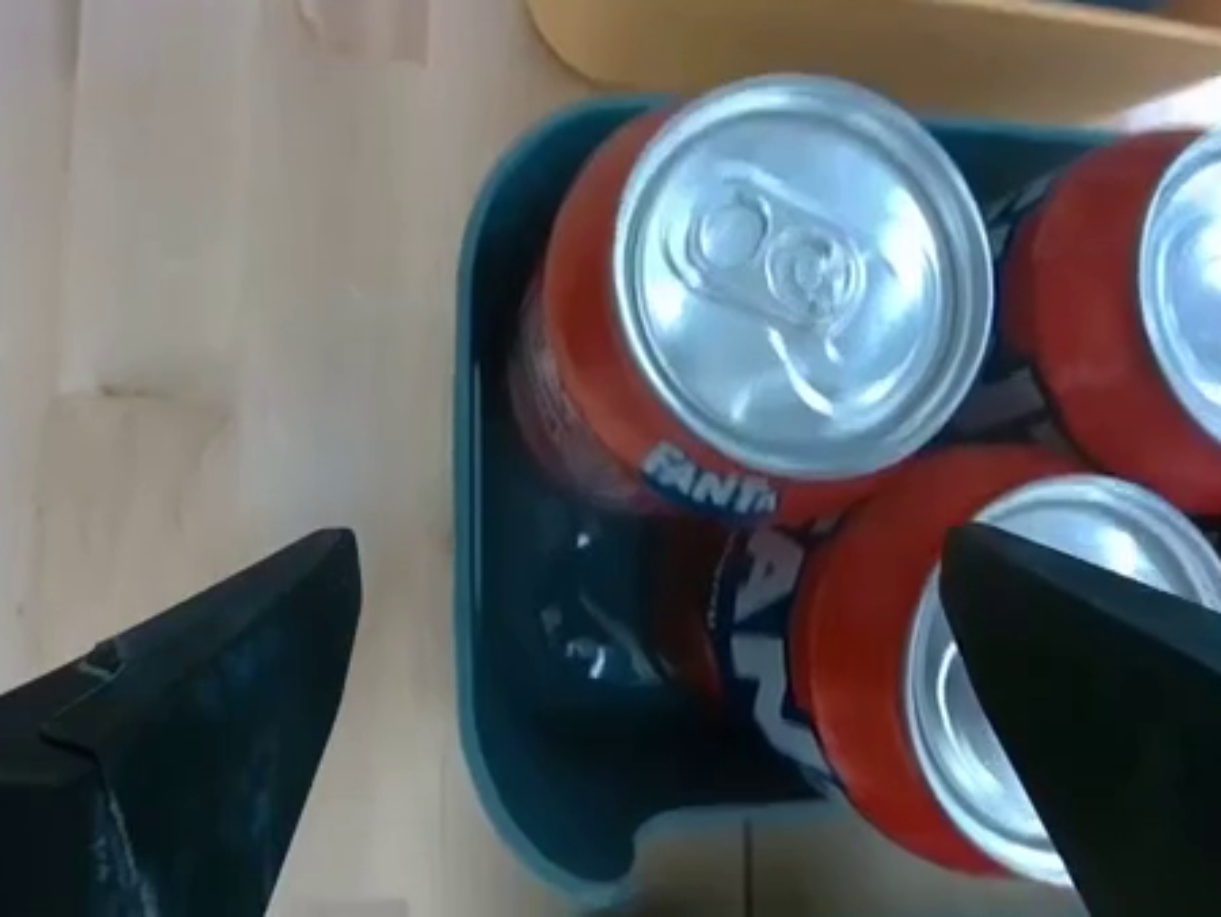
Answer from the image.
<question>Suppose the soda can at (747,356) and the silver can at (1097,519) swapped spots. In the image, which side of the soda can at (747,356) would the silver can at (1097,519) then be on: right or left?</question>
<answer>left</answer>
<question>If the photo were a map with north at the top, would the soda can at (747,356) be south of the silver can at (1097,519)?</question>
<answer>no</answer>
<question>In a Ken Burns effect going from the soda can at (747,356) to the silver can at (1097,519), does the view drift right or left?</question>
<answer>right</answer>
